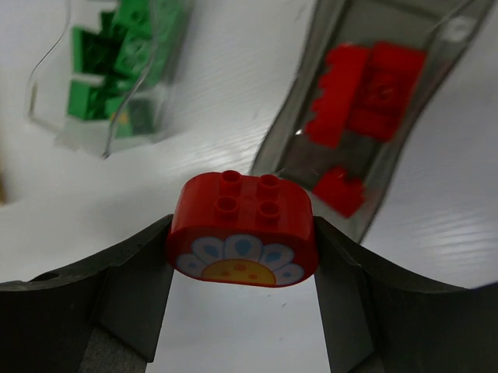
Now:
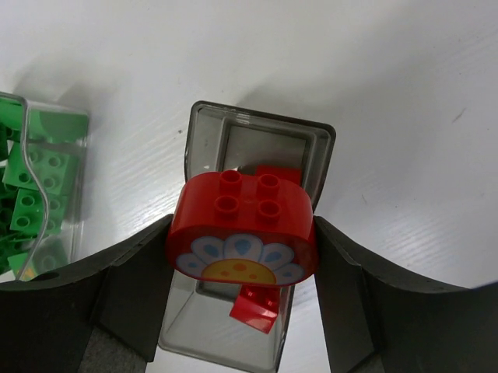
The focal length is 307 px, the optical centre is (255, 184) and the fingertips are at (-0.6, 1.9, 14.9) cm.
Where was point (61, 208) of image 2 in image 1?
[161, 60]
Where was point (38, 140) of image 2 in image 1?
out of view
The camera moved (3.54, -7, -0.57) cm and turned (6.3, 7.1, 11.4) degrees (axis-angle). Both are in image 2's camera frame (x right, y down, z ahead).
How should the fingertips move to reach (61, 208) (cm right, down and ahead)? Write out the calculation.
Same point in image 1: (161, 60)
Lens distortion: small
Corrected for the turn = (161, 60) rotated by (-6.3, -7.1, -11.4) degrees = (102, 117)
Shift in y = 117 - 208 = -91 px
Pixels from centre = 117 - 184 = -67 px
Depth = (focal length · move down - pixels from centre · move ahead) / shift = (307 · (-7) - (-67) · (-0.57)) / (-91) = (-2149 - 38.19) / (-91) = -2187.19 / (-91) = 24.0 cm
Right of the camera ≈ -15.4 cm
Down from the camera ≈ 1.9 cm
From the fingertips = (right, down, depth) - fingertips = (-15.4, 1.9, 24.0) - (-0.6, 1.9, 14.9) = (-14.8, 0.0, 9.1) cm
Between the fingers? no
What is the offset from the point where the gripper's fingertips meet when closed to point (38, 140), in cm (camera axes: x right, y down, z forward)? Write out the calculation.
Same point in image 1: out of view, so can't triangulate
Estimated depth ≈ 19.6 cm
Right of the camera ≈ -14.1 cm
Down from the camera ≈ -2.9 cm
From the fingertips = (right, down, depth) - fingertips = (-14.1, -2.9, 19.6) - (-0.6, 1.9, 14.9) = (-13.5, -4.8, 4.7) cm
Between the fingers? no
